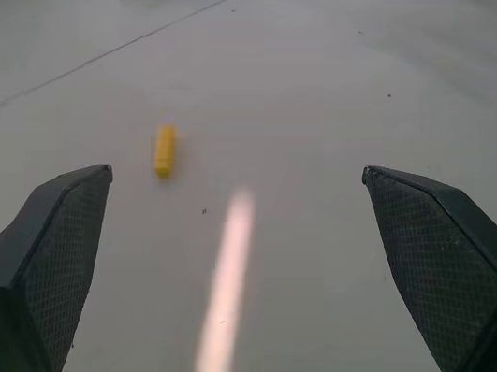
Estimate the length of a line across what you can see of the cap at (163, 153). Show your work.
True span: about 3.4 cm
Endpoints: (163, 178), (165, 124)
Span in pixels = sqrt((165 - 163)^2 + (178 - 124)^2) = 54 px
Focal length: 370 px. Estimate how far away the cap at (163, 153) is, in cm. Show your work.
Distance = focal length * true span / span in pixels = 370 * 3.4 / 54 = 23.3 cm
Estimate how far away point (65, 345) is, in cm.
7.0
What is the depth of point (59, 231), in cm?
6.8
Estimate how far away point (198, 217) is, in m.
0.208
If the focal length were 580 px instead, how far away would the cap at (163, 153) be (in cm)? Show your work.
Distance = focal length * true span / span in pixels = 580 * 3.4 / 54 = 36.5 cm
